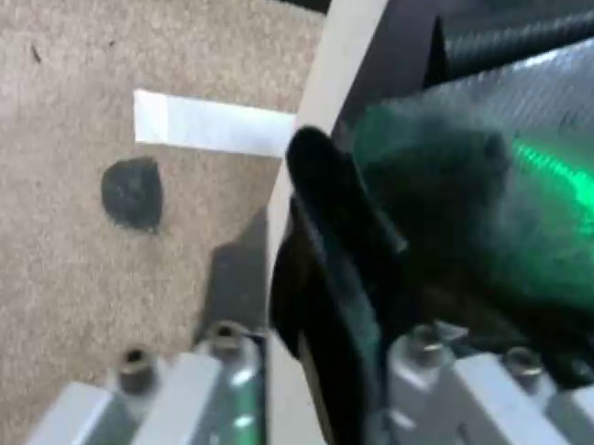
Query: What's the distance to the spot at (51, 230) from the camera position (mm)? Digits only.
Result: 315
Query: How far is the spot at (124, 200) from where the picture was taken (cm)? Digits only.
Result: 35.1
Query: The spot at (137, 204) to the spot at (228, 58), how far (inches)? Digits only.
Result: 7.0
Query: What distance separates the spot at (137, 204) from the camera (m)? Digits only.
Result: 0.354
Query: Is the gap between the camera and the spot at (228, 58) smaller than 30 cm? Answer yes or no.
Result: No.
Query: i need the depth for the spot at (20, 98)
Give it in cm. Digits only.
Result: 35.4
